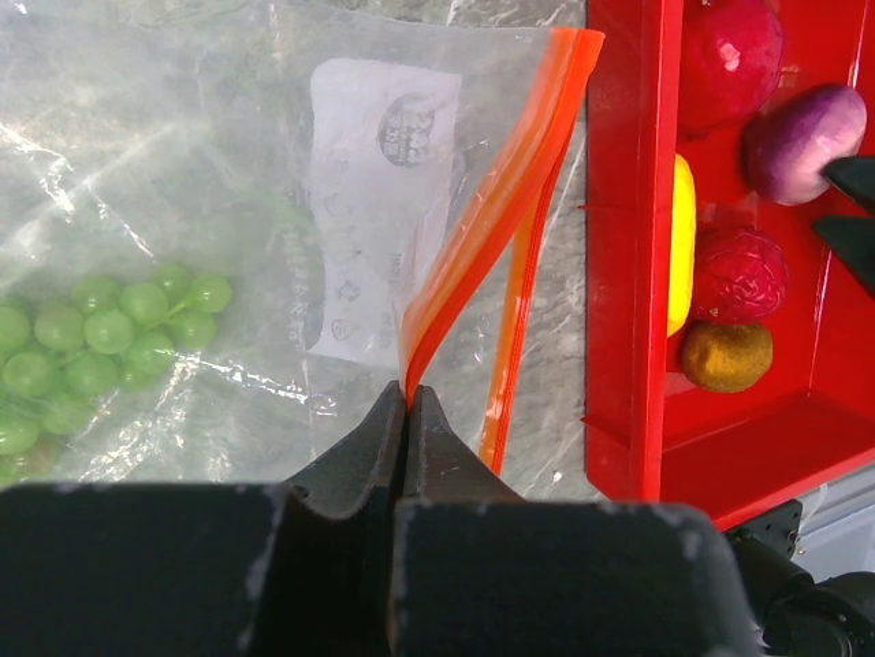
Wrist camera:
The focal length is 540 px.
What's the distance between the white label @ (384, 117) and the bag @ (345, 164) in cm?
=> 3.3 cm
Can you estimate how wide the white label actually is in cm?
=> 7.5 cm
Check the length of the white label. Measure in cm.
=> 15.9 cm
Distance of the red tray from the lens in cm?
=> 41.5 cm
